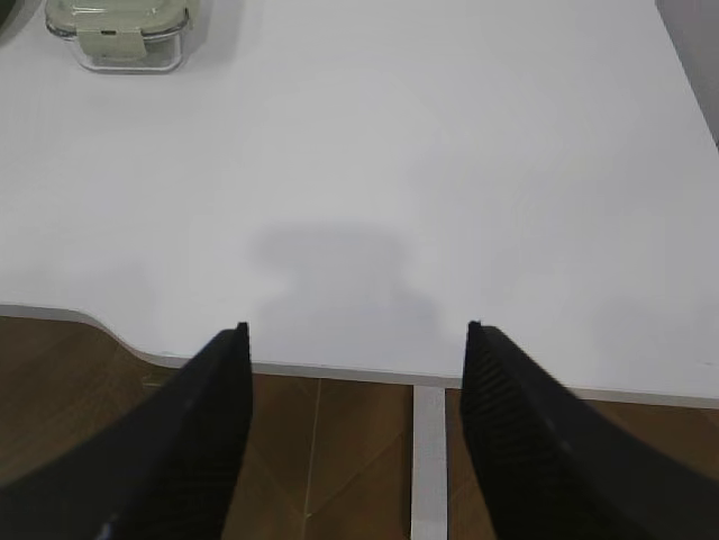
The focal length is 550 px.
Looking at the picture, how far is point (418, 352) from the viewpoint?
33.6 centimetres

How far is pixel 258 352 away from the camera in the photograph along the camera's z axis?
0.33 meters

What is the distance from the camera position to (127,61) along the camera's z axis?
17.52 inches

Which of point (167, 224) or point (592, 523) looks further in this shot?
point (167, 224)

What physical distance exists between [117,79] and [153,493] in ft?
1.46

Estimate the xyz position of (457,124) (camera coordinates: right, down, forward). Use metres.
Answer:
(0.077, -0.101, 0.447)

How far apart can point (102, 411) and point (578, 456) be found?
1.15 m

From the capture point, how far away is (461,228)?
15.35 inches

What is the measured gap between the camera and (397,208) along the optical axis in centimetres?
39.6

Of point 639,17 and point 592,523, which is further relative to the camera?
point 639,17

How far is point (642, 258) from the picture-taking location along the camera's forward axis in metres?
0.39

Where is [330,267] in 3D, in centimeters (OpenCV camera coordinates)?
(-2.1, 1.2, 36.5)

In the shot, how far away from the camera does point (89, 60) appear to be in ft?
1.47

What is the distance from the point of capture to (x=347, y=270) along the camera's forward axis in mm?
364

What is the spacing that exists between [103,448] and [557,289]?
1.100 feet

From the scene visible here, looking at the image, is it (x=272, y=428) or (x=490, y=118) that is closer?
(x=490, y=118)

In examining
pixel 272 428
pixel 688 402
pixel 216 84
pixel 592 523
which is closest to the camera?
pixel 592 523

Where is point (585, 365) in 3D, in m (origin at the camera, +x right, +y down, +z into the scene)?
(0.137, 0.070, 0.339)

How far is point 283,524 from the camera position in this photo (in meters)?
0.96

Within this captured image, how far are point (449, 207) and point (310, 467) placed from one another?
0.77m

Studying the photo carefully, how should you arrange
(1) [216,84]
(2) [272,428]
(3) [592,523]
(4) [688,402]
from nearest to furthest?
(3) [592,523] < (4) [688,402] < (1) [216,84] < (2) [272,428]

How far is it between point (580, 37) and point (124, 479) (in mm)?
560

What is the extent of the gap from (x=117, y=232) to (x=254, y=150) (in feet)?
0.37
